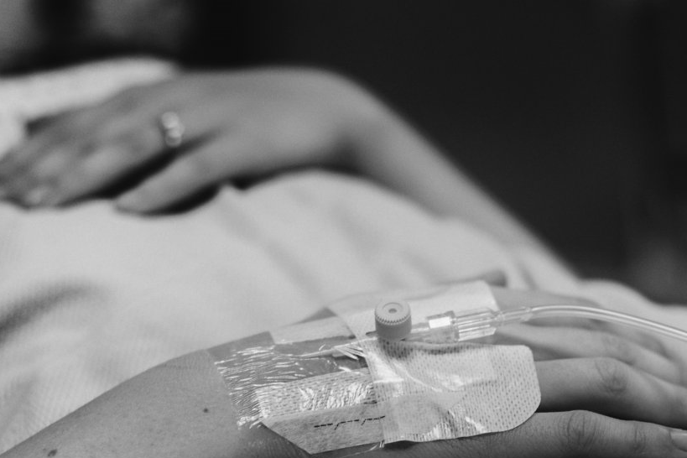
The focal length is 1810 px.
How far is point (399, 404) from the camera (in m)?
0.422
